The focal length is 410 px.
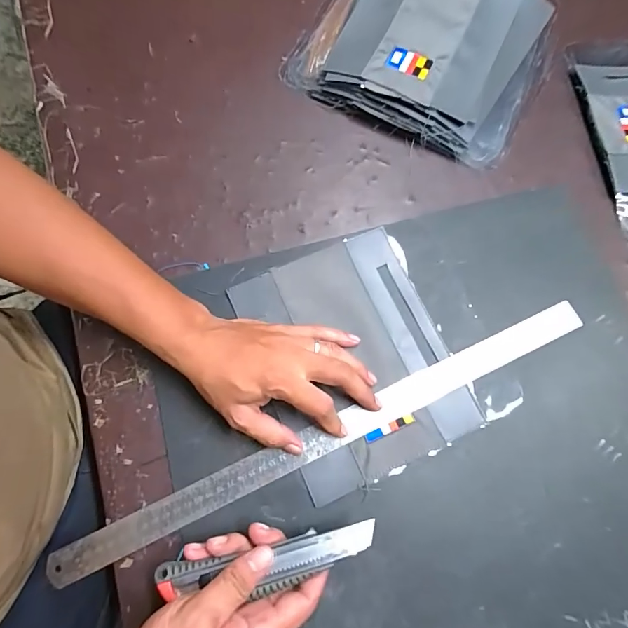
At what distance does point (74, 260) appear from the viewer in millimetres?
320

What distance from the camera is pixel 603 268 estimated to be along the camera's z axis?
0.431 metres

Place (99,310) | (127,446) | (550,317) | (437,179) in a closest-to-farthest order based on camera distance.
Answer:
(99,310) → (127,446) → (550,317) → (437,179)

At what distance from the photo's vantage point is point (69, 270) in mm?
318

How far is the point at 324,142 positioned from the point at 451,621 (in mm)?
477

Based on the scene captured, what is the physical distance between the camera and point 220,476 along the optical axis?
35.9cm

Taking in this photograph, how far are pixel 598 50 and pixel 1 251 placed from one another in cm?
68.9

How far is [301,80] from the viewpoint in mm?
486

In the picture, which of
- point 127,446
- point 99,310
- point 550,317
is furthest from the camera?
point 550,317

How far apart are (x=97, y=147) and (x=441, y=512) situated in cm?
50.9

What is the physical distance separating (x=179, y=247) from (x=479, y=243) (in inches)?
12.39

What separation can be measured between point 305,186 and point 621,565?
18.17 inches

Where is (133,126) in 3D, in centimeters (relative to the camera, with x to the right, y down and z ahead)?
(-20.5, -21.3, 46.1)

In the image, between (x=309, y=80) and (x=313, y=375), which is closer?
(x=313, y=375)

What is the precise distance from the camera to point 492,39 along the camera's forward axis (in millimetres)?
474

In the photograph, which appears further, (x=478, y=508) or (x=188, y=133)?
(x=188, y=133)

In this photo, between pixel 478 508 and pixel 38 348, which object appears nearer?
pixel 478 508

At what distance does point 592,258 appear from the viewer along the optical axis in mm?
431

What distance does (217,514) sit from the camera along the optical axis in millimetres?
351

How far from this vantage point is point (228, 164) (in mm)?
456

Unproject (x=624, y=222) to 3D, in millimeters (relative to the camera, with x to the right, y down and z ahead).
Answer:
(339, -100, 444)

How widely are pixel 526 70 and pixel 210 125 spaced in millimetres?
383

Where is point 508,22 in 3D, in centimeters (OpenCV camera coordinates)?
(22.9, -34.4, 47.9)
